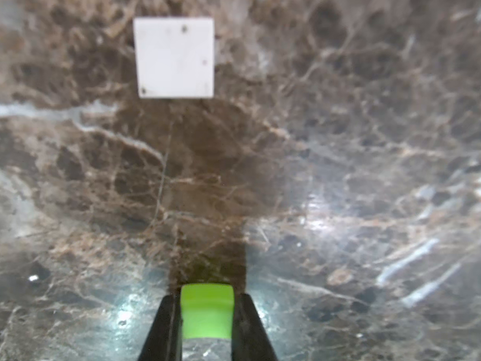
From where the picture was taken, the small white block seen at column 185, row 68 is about 6.0 cm away.
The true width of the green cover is 1.7 cm.
